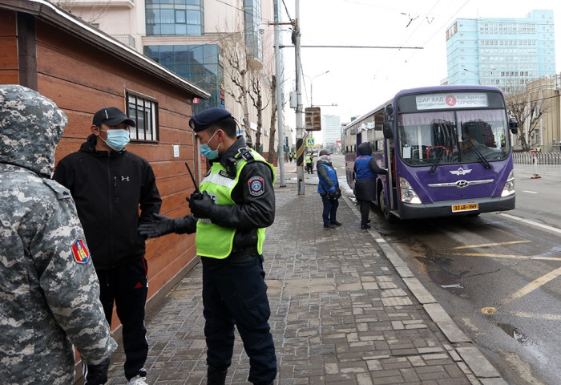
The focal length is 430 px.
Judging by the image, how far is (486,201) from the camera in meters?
8.17

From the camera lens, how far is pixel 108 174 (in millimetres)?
2979

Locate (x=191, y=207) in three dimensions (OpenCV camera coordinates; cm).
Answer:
(-54, 9, 262)

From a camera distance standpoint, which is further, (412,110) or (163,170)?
(412,110)

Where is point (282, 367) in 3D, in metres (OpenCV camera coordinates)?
(0.02, 1.40, 3.42)

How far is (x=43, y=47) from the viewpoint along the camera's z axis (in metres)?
3.13

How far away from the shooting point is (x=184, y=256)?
6.34 meters

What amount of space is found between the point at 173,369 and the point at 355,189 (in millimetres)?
6780

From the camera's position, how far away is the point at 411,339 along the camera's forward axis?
383cm

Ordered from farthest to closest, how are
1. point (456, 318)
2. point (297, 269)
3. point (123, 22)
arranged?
point (123, 22) > point (297, 269) > point (456, 318)

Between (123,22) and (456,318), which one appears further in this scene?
(123,22)

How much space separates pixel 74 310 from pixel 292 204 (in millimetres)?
13551

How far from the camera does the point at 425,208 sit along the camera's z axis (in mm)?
8164

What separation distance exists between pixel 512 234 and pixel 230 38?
21.3 meters

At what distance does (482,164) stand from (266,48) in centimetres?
3118

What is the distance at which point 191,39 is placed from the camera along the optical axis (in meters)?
37.4

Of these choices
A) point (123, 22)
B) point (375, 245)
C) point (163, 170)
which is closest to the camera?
point (163, 170)

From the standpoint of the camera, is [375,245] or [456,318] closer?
[456,318]

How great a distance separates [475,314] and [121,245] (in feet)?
11.8

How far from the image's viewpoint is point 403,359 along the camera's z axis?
11.3 feet

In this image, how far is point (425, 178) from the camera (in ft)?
26.9

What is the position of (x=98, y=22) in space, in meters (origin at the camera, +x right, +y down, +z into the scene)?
(-15.05, -14.05, 35.44)

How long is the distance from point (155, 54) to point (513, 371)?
39.2 meters
